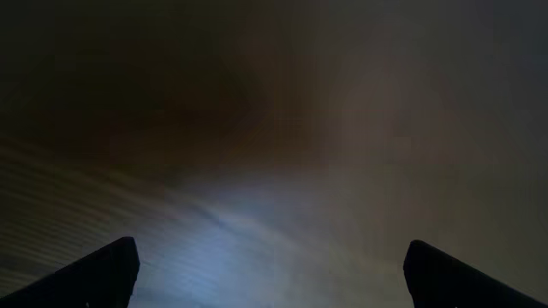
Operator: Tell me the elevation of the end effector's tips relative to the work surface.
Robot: 12.1 centimetres
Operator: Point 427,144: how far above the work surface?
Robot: 0.0 centimetres
